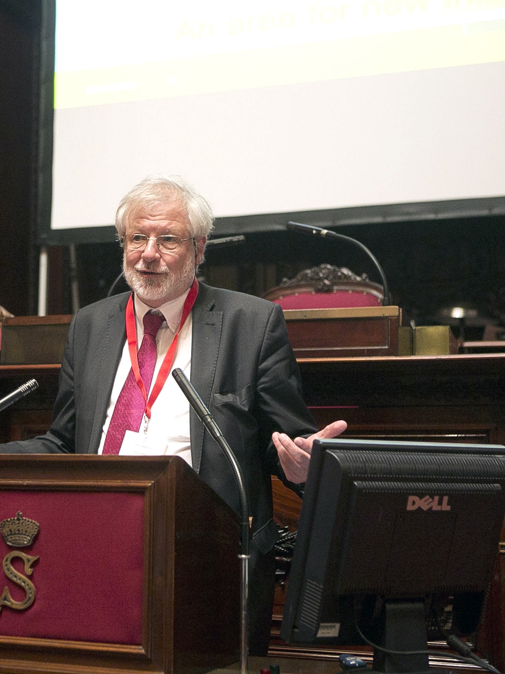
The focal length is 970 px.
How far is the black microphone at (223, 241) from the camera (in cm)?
317.8
